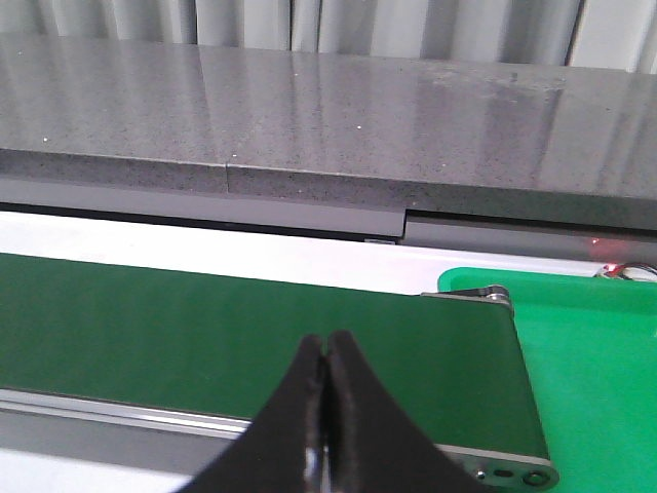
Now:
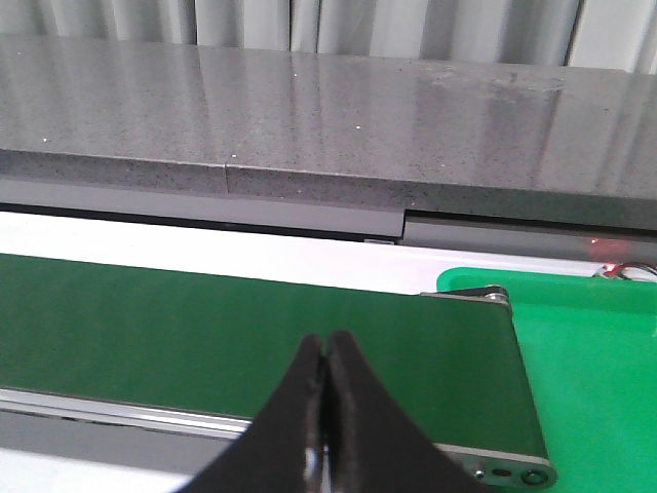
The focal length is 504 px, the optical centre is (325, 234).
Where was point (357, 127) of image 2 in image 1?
[358, 127]
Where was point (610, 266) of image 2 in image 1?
[611, 266]
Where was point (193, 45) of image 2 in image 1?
[194, 45]
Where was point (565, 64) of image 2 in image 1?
[565, 64]
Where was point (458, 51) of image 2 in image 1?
[459, 51]
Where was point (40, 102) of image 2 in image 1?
[40, 101]
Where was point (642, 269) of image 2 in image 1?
[643, 269]
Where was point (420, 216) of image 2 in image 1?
[421, 216]
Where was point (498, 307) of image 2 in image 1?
[499, 307]
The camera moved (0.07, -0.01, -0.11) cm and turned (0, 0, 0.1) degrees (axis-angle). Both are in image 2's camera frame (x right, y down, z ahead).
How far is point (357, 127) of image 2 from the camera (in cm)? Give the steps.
Match in image 1: (358, 127)
Lens distortion: small
Corrected for the turn = (358, 127) rotated by (0, 0, -0.1) degrees = (358, 127)
Shift in x = 358 − 357 = 1 px, too small to triangulate
Depth ≈ 73.6 cm
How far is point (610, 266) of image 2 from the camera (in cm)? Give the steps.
Match in image 1: (611, 266)
Lens distortion: small
Corrected for the turn = (611, 266) rotated by (0, 0, -0.1) degrees = (611, 266)
Shift in x = 611 − 610 = 1 px, too small to triangulate
Depth ≈ 60.7 cm
